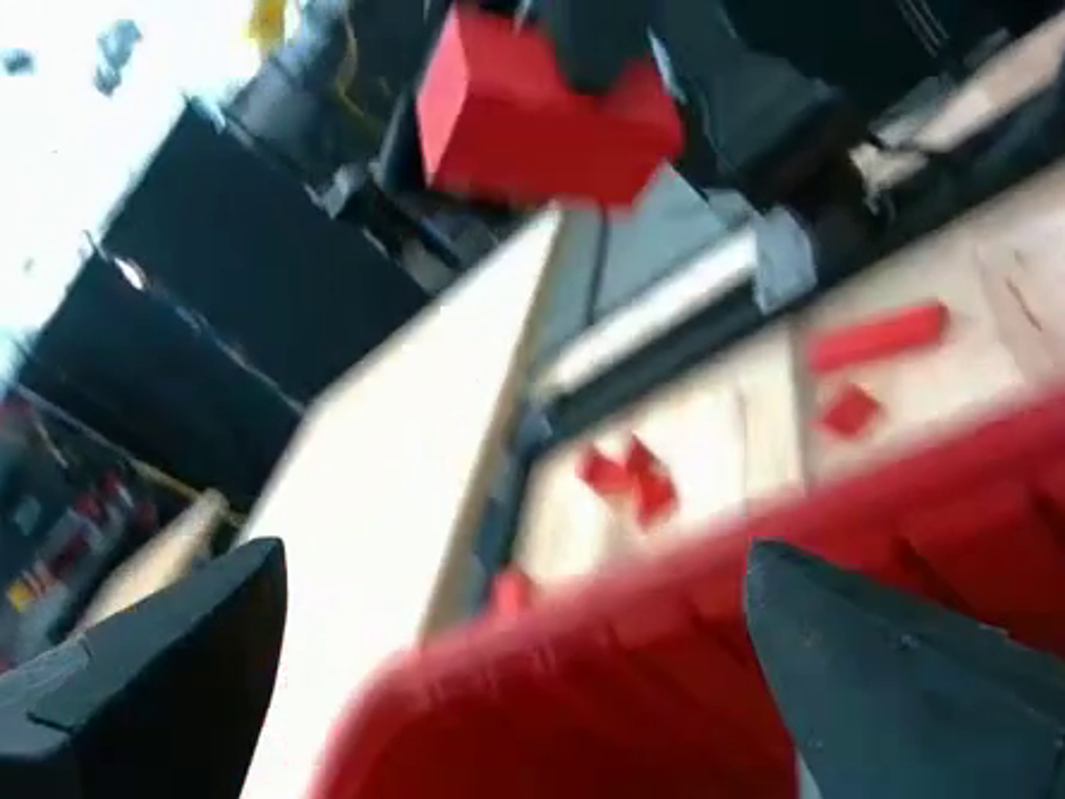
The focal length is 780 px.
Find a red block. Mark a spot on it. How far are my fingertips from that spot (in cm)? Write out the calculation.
Where the fingertips would meet: at (519, 572), depth ≈ 11.0 cm
Red block: at (527, 142), depth ≈ 19.5 cm
Forward = object depth - fingertip depth = 19.5 - 11.0 = 8.5 cm
Right of the fingertips ≈ 1.0 cm
Down from the fingertips ≈ -9.4 cm
Total distance = √(forward² + right² + down²) = √(8.5² + 1.0² + (-9.4)²) = 12.7 cm
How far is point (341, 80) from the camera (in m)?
4.007
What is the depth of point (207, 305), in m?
3.509
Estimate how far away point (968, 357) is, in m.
0.466
